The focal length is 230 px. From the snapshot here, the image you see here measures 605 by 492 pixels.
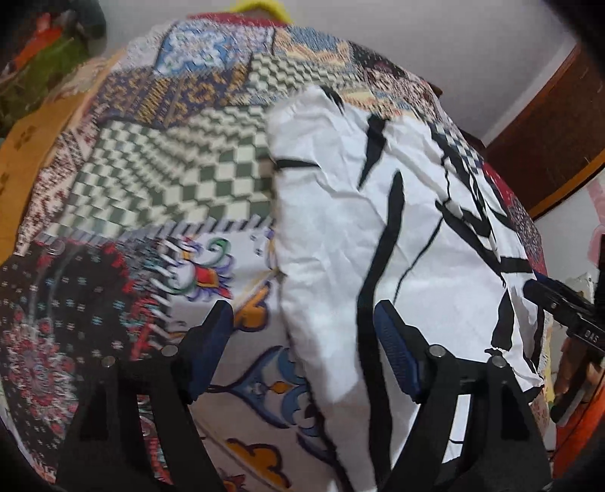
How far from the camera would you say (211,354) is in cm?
8.1

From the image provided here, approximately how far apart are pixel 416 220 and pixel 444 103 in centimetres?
188.9

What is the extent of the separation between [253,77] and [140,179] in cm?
21.7

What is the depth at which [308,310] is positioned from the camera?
0.364 feet

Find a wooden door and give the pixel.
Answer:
[548, 125]

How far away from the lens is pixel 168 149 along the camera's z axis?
0.728 ft

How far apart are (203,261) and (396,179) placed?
0.135 metres

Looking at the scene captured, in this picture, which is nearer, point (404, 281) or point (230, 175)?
point (404, 281)

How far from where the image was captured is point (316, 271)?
0.389 ft

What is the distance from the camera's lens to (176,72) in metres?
0.263

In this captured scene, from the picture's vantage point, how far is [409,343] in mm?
76

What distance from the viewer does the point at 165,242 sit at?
0.449ft

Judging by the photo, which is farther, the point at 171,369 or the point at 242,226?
the point at 242,226

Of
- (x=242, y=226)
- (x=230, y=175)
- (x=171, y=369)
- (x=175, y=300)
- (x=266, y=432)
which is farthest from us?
(x=230, y=175)

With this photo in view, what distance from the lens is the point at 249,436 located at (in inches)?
3.62

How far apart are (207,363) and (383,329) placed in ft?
0.252

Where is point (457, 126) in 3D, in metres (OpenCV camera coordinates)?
(1.358, -1.042, 1.524)

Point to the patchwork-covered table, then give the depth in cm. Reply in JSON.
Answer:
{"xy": [159, 177], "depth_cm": 19.3}

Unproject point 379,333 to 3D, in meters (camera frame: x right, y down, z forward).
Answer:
(0.036, 0.042, 0.101)
